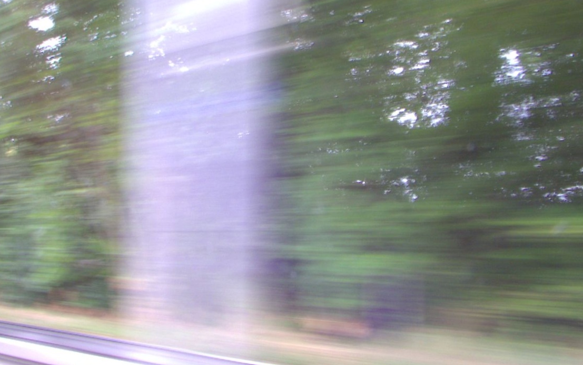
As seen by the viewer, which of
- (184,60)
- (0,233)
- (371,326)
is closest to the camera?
(184,60)

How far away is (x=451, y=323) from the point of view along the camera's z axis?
757cm

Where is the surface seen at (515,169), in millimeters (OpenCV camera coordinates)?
(3170, -165, 7443)

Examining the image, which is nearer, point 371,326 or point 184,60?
point 184,60

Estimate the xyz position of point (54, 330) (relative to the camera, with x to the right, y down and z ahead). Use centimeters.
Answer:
(-338, 202, 716)

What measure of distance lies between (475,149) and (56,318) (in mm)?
7619

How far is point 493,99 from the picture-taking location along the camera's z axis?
31.3 feet

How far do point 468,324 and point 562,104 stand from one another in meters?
4.67

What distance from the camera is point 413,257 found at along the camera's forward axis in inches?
305

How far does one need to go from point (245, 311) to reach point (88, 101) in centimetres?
373

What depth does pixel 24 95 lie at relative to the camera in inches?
310

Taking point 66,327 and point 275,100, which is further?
point 66,327

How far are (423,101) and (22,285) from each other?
28.7 ft

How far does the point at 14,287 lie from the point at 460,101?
32.0 feet

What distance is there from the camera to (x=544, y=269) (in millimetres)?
8531

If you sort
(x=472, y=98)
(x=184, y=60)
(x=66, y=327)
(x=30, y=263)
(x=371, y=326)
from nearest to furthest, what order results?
(x=184, y=60), (x=66, y=327), (x=472, y=98), (x=30, y=263), (x=371, y=326)

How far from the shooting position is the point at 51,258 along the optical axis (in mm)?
9809

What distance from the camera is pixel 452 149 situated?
1083cm

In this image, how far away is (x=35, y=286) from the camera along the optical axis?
9.81 meters

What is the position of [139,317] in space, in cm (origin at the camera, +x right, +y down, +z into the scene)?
(-225, 191, 746)

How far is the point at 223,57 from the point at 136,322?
5682 mm

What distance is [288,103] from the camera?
654 cm

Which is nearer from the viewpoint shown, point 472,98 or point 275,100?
point 275,100
